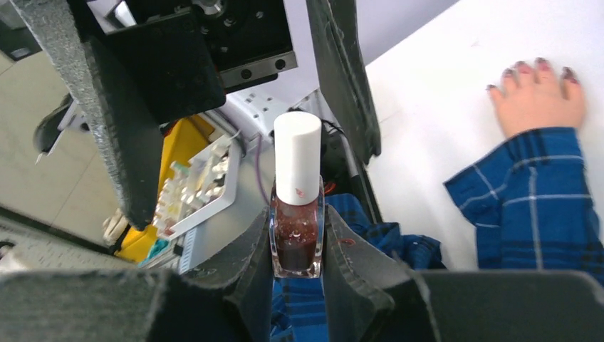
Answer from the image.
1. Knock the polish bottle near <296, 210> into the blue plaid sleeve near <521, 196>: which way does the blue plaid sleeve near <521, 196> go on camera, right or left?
right
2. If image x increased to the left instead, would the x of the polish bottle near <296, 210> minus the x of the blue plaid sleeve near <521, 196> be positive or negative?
positive
